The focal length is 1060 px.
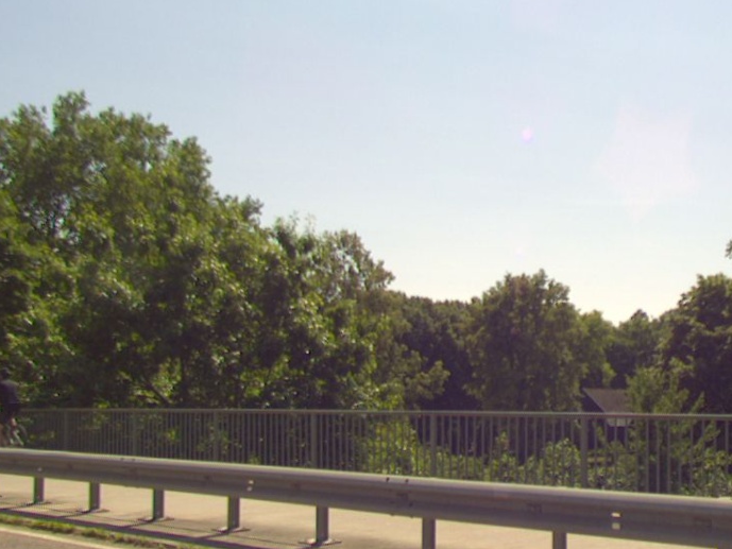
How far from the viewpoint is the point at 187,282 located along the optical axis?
2634 cm

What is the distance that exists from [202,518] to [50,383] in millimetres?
16644

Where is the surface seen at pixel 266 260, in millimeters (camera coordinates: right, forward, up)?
(-2272, 25482, 278)

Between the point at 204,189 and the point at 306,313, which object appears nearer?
the point at 306,313

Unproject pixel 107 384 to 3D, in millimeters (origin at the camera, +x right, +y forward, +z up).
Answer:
(-5544, 23926, -2383)

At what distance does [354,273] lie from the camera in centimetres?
6580

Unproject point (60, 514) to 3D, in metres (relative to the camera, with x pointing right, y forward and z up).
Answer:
(-3.25, 11.71, -2.52)

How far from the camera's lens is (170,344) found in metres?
24.2

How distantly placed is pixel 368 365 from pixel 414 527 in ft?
59.1

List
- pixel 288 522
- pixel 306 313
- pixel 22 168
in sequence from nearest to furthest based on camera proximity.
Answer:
pixel 288 522 → pixel 306 313 → pixel 22 168

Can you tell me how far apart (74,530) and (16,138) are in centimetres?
4722

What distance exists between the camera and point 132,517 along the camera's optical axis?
36.4 ft

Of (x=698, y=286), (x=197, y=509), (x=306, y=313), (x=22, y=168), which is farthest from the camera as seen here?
(x=22, y=168)

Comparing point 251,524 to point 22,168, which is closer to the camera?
point 251,524

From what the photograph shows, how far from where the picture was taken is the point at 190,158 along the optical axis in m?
56.2

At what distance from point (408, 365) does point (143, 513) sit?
5728 cm

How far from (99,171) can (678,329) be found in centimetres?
3065

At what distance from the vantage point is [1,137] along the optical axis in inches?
2333

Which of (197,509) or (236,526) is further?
(197,509)

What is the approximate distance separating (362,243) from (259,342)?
42900 mm

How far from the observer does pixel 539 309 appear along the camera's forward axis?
72.7 metres

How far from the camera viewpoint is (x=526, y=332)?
236 ft

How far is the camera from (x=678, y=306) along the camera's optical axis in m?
46.6
